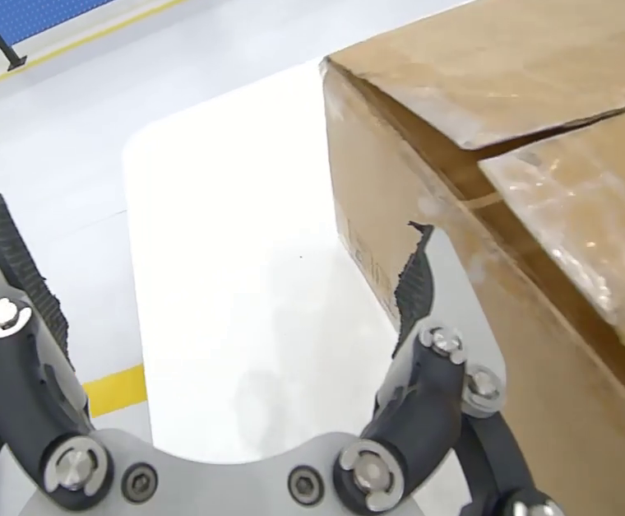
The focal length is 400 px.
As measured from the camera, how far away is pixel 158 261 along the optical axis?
1.121 ft

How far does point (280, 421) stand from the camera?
0.267 meters

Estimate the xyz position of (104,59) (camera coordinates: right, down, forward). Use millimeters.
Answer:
(-1151, -1117, 1923)

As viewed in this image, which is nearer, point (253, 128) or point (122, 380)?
point (253, 128)

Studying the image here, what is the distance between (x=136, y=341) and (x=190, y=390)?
0.873 metres

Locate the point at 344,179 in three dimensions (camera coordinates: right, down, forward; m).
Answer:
(0.020, -0.050, 0.260)

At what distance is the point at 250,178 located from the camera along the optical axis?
1.262 feet

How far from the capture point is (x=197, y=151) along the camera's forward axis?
41.7 cm

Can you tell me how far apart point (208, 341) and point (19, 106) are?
2301mm

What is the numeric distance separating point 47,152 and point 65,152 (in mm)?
110

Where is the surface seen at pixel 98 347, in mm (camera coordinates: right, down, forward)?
(-596, 262, 1044)

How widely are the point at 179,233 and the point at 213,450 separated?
7.28 inches

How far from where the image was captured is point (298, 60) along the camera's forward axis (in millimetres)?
1645

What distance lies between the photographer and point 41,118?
1697 millimetres

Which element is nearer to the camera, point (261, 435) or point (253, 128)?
point (261, 435)

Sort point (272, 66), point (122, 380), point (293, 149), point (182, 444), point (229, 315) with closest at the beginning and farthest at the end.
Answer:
1. point (182, 444)
2. point (229, 315)
3. point (293, 149)
4. point (122, 380)
5. point (272, 66)

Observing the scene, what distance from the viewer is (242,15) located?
1.955 metres

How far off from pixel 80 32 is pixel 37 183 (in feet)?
4.677

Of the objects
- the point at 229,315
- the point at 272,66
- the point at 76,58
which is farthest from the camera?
the point at 76,58

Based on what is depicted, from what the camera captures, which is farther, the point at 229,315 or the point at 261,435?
the point at 229,315

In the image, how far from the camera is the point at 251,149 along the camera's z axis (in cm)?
40.9

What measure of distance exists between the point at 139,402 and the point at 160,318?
78.5 cm

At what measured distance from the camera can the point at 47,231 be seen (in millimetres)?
1286
